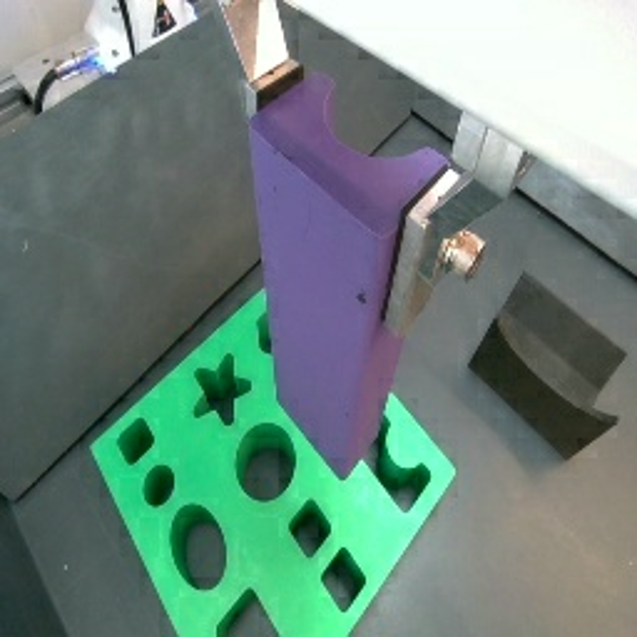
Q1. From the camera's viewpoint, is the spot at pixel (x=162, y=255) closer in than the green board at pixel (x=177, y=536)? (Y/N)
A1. N.

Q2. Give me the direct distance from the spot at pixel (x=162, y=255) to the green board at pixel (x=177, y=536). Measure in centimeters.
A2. Looks like 21.7 centimeters.

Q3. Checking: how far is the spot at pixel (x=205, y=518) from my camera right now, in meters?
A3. Roughly 0.353 meters.

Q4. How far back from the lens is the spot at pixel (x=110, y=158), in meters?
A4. It's about 0.380 meters away.

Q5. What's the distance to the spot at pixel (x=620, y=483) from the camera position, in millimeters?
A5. Its depth is about 385 millimeters.

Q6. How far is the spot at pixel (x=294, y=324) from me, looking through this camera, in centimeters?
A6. Its depth is about 17.7 centimeters.

